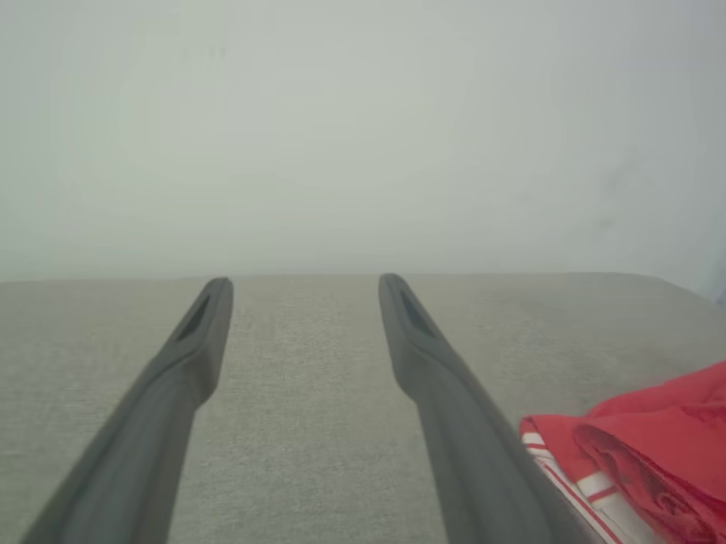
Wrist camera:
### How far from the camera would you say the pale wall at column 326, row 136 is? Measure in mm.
563 mm

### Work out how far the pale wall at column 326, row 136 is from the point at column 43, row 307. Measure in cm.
42.6 cm

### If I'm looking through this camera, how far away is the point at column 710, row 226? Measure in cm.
89.3 cm

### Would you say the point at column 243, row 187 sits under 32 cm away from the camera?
no

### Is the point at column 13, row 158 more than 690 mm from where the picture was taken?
no

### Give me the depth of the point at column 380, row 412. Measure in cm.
28.2 cm

